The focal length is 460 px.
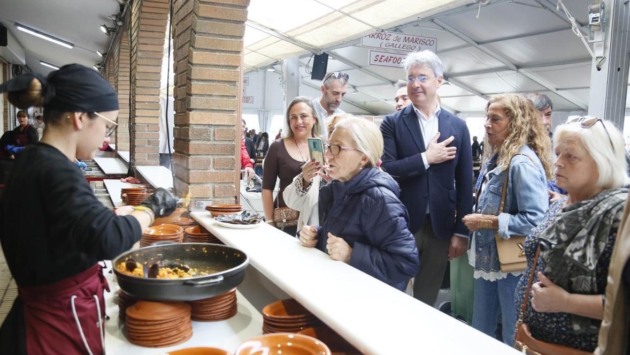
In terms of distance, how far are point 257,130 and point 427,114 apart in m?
22.0

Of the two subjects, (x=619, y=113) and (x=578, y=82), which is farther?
(x=578, y=82)

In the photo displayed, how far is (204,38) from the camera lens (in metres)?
3.10

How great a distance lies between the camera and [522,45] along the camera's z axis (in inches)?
416

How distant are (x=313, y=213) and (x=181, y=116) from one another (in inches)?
50.6

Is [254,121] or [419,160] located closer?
[419,160]

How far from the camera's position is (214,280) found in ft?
4.87

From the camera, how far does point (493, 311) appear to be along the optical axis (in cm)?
258

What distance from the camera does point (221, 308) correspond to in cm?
171

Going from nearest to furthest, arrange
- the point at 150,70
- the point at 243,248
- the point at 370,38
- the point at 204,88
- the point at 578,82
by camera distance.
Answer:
the point at 243,248 < the point at 204,88 < the point at 150,70 < the point at 370,38 < the point at 578,82

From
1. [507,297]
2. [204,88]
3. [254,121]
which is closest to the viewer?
[507,297]

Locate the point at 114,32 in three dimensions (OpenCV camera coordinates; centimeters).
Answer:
(-400, -287, 924)

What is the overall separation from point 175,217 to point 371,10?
4.09 m

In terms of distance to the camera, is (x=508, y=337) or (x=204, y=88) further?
(x=204, y=88)

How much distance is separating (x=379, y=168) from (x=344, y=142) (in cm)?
21

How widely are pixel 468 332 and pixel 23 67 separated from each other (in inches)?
866

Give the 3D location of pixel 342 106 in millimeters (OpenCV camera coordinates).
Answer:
(1352, -3534, 23186)

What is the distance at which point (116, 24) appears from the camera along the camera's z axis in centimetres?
794

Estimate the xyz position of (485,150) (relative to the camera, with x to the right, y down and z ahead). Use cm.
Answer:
(102, -16, 276)

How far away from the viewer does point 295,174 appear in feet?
10.1

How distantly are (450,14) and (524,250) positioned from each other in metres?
8.71

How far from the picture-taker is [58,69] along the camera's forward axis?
1.22m

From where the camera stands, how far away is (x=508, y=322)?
2393 millimetres
